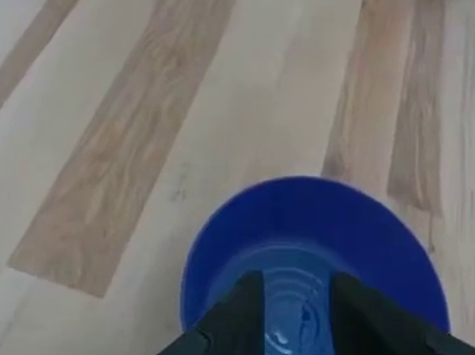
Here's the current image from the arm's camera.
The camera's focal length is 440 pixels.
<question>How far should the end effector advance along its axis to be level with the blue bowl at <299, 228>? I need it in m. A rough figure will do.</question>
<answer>0.12 meters.</answer>
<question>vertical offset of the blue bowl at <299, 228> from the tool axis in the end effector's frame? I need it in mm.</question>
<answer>Down 34 millimeters.</answer>
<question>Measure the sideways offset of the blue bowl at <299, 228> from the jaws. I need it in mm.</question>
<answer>Right 13 millimeters.</answer>
